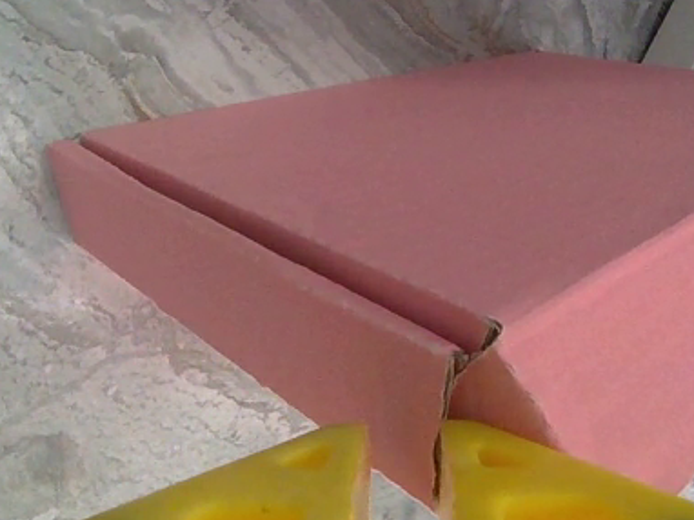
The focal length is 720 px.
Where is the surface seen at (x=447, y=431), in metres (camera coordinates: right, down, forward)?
(0.012, 0.020, 0.086)

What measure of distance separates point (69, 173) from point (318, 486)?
0.12 m

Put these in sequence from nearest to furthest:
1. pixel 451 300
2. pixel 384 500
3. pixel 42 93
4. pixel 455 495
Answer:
pixel 455 495, pixel 451 300, pixel 42 93, pixel 384 500

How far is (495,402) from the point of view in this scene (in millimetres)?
92

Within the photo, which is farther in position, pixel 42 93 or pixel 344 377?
pixel 42 93

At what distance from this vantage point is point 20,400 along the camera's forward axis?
7.87 inches

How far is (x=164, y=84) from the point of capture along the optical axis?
7.34 inches

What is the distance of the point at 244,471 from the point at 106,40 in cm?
12.8

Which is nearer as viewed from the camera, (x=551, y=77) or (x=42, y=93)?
(x=42, y=93)

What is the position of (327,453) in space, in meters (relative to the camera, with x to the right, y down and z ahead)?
(-0.002, 0.022, 0.083)

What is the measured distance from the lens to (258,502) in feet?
0.24

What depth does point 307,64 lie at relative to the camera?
0.705 feet

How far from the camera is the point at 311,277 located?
113 mm

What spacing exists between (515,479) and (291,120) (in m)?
0.13

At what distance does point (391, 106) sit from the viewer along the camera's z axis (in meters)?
0.20

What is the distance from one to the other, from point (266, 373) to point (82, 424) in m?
0.11

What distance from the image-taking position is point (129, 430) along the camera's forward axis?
230 mm

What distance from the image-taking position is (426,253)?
0.355 feet

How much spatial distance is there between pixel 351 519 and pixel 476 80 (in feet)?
0.60

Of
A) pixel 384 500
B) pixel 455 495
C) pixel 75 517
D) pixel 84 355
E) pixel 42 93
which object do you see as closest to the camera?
pixel 455 495

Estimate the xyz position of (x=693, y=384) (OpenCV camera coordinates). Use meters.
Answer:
(0.056, 0.020, 0.115)

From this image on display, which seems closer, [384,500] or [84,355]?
[84,355]

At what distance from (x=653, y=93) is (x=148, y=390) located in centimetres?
18.0
